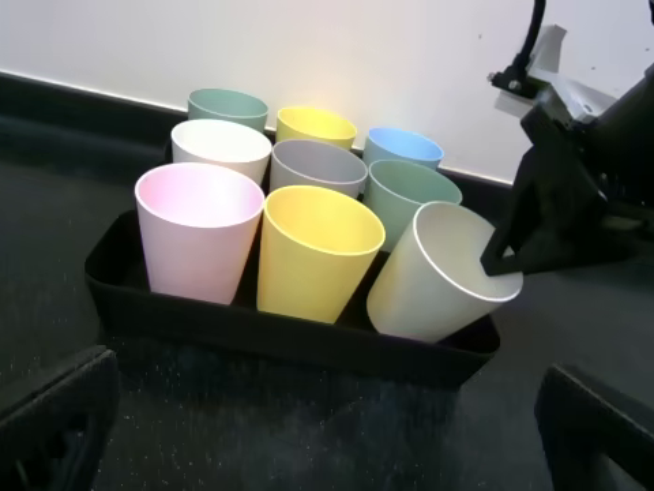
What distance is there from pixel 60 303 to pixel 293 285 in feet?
0.521

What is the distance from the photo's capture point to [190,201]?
0.303m

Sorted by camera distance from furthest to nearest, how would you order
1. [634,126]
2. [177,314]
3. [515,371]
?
1. [515,371]
2. [177,314]
3. [634,126]

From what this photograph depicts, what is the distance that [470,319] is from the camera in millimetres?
280

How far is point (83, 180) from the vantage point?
16.50 inches

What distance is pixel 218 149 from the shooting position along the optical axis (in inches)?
14.69

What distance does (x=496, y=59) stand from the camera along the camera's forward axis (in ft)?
1.675

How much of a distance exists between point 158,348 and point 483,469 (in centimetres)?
21.1

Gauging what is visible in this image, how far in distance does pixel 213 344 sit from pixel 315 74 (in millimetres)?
352

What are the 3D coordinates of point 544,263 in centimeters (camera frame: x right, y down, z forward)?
(11.4, 1.0, 23.7)

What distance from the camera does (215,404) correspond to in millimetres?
254

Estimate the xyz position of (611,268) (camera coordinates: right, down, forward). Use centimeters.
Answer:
(33.9, 2.7, 54.0)

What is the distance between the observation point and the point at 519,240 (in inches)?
10.26

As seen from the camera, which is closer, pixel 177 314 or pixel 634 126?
pixel 634 126

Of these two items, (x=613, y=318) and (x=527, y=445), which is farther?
(x=613, y=318)

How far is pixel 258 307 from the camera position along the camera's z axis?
319 millimetres

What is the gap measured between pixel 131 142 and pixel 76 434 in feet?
1.618

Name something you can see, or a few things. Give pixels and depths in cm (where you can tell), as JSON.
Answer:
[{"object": "white cup", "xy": [438, 273], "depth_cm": 26.3}, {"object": "green cup", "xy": [414, 194]}, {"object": "yellow cup", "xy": [315, 253], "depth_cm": 25.9}]
